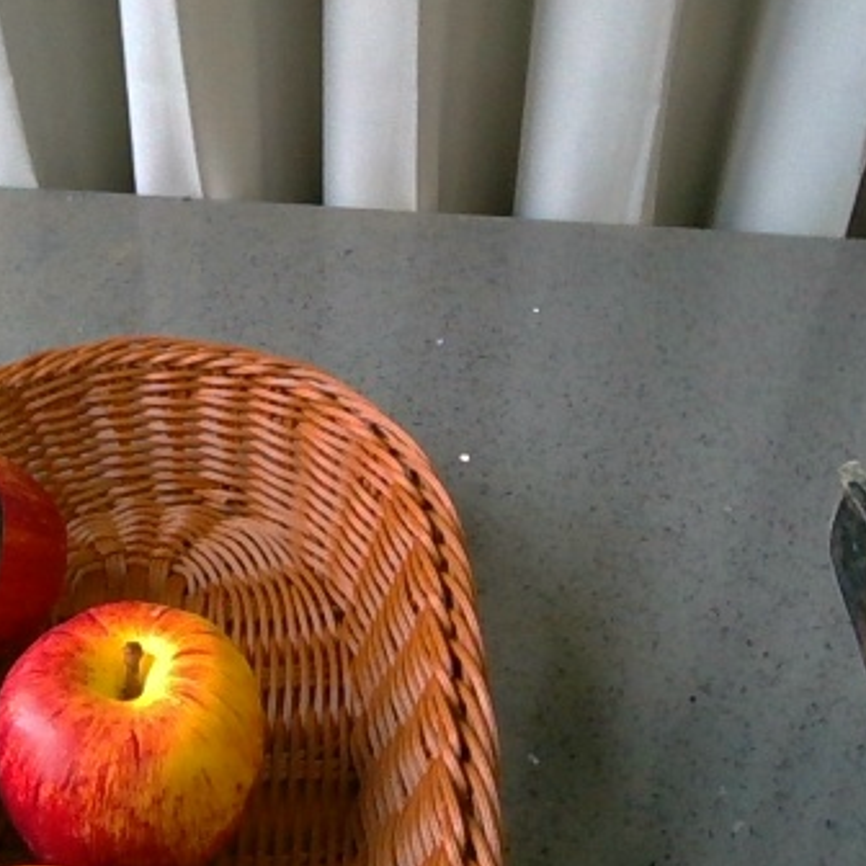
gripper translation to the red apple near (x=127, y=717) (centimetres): left: 5.5, then down: 15.6, then forward: 9.4
